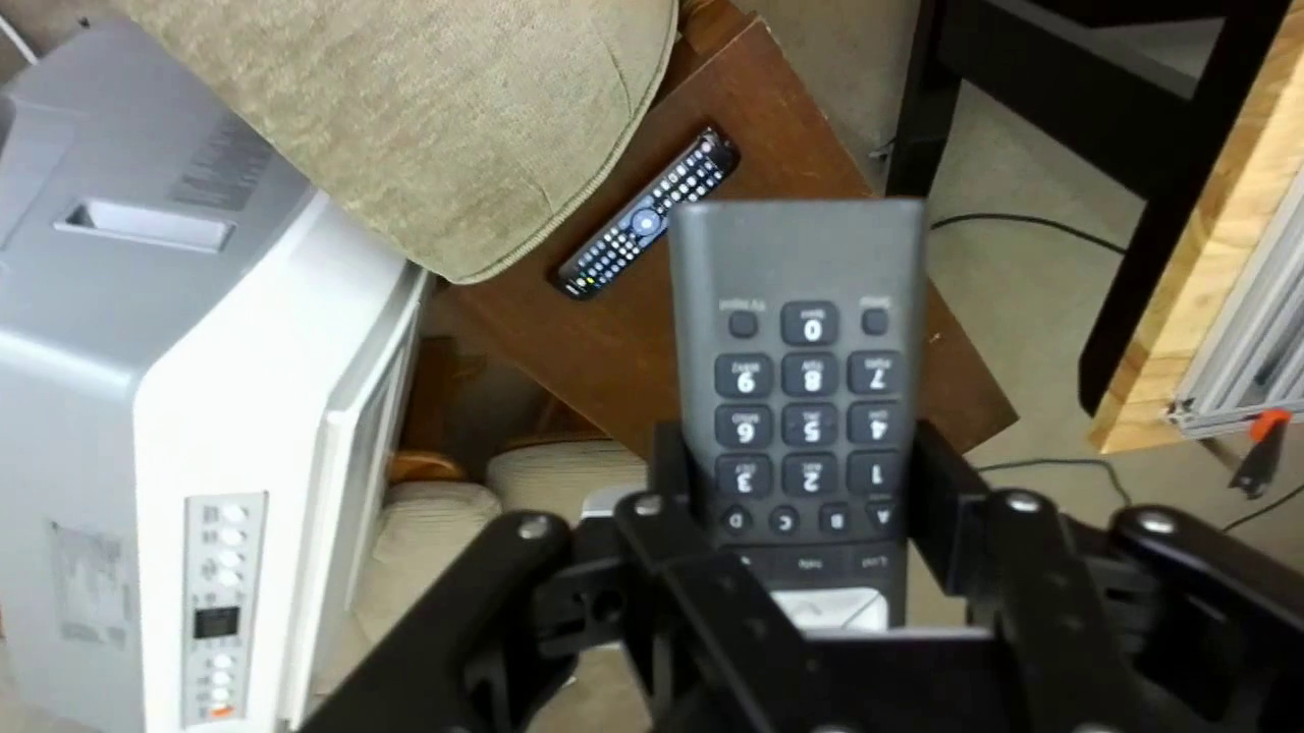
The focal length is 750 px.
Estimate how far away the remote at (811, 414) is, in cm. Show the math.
Real size ≈ 4.7 cm
Opposite edges: (681, 416), (916, 413)
Size in the image = √((916 − 681)² + (416 − 413)²) = 235 px
Distance = focal length × real size / size in the image = 750 × 4.7 / 235 = 15.0 cm
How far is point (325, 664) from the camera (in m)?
0.713
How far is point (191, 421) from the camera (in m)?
0.464
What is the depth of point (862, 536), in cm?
15.3
